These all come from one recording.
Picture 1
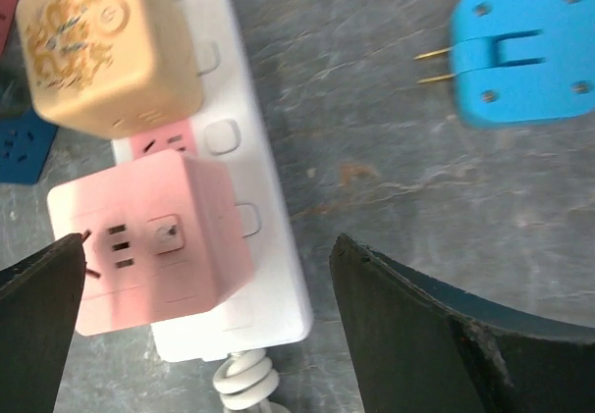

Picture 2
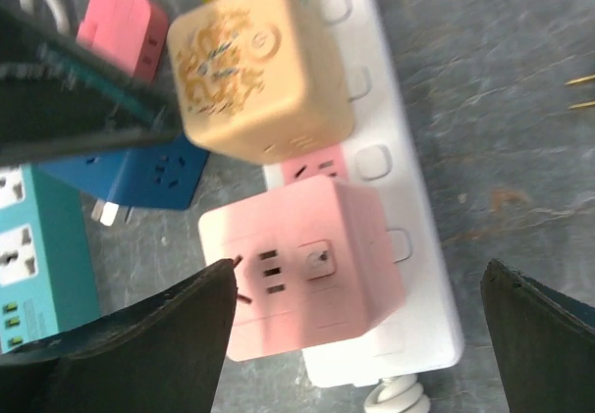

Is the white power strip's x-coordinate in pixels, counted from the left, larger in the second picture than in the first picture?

yes

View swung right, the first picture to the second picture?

no

